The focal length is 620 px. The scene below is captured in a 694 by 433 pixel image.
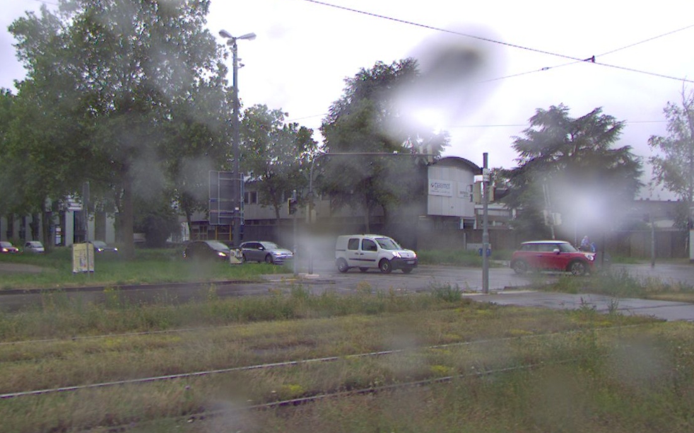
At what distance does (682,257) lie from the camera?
46.8 meters

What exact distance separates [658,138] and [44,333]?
56.6 m

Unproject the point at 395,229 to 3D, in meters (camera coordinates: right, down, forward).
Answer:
(4.75, 1.36, 65.51)

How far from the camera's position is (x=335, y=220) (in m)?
70.5

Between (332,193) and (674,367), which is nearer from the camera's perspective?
(674,367)

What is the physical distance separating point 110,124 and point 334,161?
79.3 feet

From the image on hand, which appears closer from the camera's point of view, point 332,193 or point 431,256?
point 431,256

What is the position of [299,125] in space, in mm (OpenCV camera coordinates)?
(-4652, -8359, 59891)

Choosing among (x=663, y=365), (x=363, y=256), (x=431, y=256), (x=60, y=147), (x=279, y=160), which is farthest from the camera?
(x=279, y=160)

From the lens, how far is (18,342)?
7596 millimetres

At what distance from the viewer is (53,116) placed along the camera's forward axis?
36.1 meters

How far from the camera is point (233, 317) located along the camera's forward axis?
1082 cm

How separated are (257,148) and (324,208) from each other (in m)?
15.1

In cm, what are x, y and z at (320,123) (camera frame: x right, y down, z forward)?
(-237, -740, 5233)

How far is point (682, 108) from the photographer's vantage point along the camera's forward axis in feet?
179

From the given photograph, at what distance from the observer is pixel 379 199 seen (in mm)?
61788

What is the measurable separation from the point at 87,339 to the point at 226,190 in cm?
2353

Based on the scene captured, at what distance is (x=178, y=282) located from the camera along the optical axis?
18492mm

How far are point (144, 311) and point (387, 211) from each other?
1997 inches

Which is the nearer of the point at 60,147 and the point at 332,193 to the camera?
the point at 60,147

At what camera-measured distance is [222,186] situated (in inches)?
1229

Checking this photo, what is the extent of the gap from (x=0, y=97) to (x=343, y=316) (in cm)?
4121

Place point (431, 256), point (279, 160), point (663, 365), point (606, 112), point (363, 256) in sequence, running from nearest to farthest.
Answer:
1. point (663, 365)
2. point (363, 256)
3. point (431, 256)
4. point (279, 160)
5. point (606, 112)
